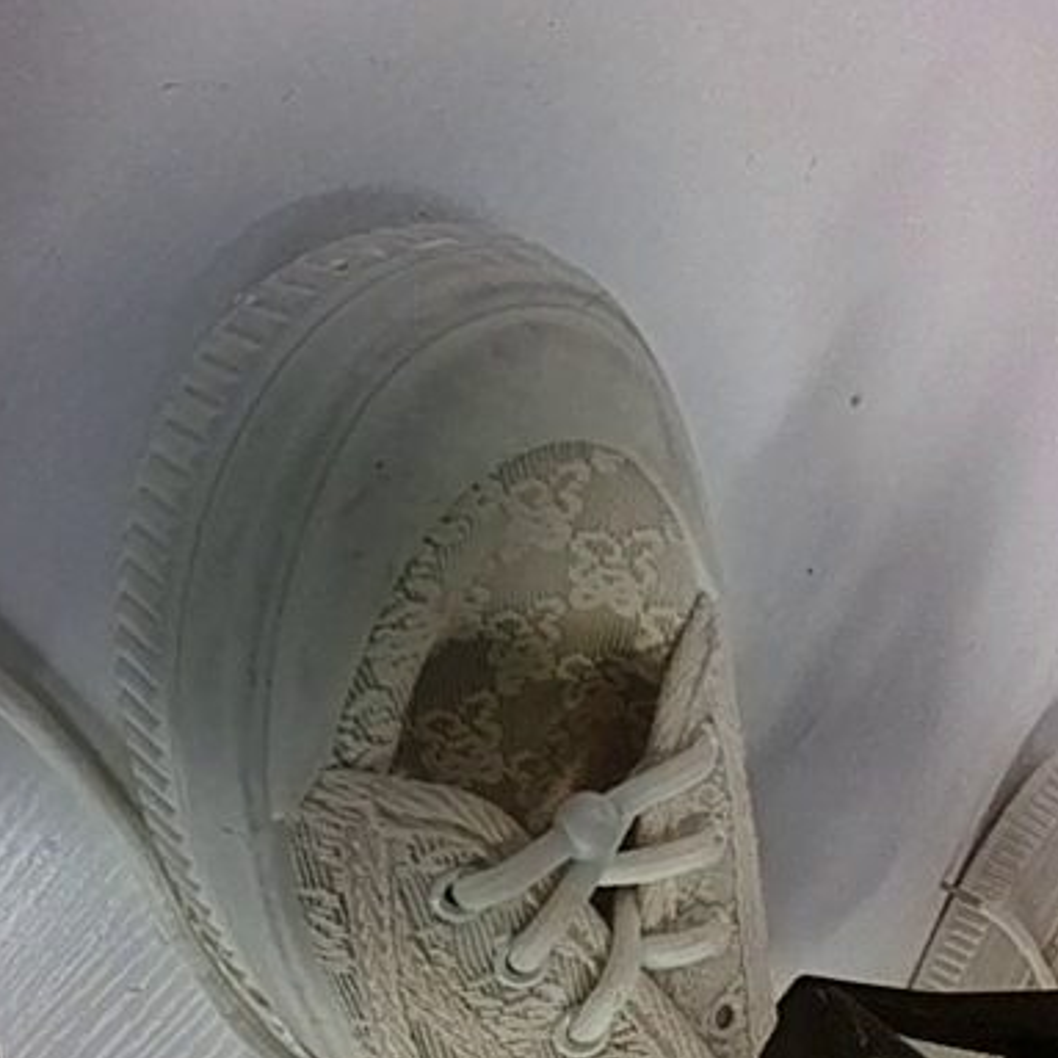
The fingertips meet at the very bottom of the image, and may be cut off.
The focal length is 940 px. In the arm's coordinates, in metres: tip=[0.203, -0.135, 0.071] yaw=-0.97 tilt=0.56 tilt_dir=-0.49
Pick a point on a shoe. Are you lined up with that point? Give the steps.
Shoe: at (1037, 896)
Where the gripper would land: (281, 920)
Error right in the picture ≈ 0.277 m
Error up in the picture ≈ -0.095 m, after correcting for the viewing angle (in raw pixels, the point is above the landing spot)
Picture right, in the arm's axes = (cos(yaw), sin(yaw)) = (cos(-0.97), sin(-0.97)) = (0.565, -0.825)
Picture up, in the arm's axes = (-sin(yaw), cos(yaw)) = (0.825, 0.565)
Move = error right × picture right + error up × picture up = 0.277 × (0.565, -0.825) + (-0.095) × (0.825, 0.565) = (0.078, -0.282) m
Target = tip + move = (0.203, -0.135) + (0.078, -0.282) = (0.281, -0.417) m
Distance to move = √(0.078² + (-0.282)²) = 0.293 m
Lined up (within 0.02 m)? 0.293 ≥ 0.02, so no
